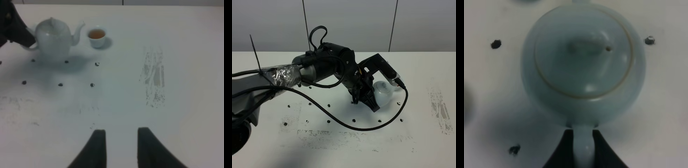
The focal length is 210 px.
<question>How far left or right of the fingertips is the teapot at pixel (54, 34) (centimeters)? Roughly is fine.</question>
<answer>12 centimeters left.</answer>
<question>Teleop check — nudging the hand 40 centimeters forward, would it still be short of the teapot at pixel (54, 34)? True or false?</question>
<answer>False.</answer>
